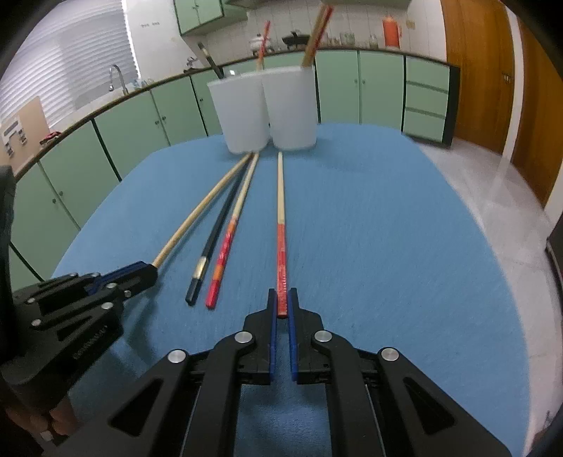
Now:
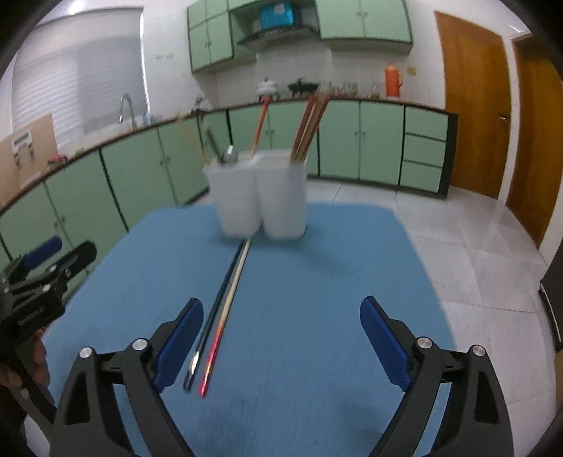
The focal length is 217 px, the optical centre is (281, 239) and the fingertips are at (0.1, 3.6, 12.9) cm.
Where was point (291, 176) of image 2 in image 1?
[301, 79]
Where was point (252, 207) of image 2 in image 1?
[259, 119]
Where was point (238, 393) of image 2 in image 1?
[257, 297]
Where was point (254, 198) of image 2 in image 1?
[261, 109]
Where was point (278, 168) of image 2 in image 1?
[286, 72]
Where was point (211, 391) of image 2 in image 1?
[222, 301]
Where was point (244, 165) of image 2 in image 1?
[248, 75]
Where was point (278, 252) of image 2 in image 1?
[290, 159]
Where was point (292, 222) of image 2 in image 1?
[304, 131]
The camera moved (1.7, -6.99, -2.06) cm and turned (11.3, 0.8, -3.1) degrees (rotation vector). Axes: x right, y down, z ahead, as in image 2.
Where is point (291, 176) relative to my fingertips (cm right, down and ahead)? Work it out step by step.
Match in image 1: (301, 79)
Lens distortion: too large to triangulate
Depth by eye ≈ 27.6 cm
Right of the camera ≈ 1.3 cm
Down from the camera ≈ -8.3 cm
Offset = (right, down, depth) - fingertips = (1.3, -8.3, 27.6) - (0.1, 3.6, 12.9) = (1.2, -11.9, 14.7) cm
Between the fingers? no
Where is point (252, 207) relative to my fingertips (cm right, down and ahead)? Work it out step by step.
Match in image 1: (259, 119)
Lens distortion: too large to triangulate
Depth by eye ≈ 32.9 cm
Right of the camera = (x - centre x) · depth / focal length = (252 - 281) · 32.9 / 217 = -4.4 cm
Down from the camera = (y - centre y) · depth / focal length = (207 - 239) · 32.9 / 217 = -4.9 cm
Offset = (right, down, depth) - fingertips = (-4.4, -4.9, 32.9) - (0.1, 3.6, 12.9) = (-4.5, -8.5, 20.0) cm
Between the fingers? no
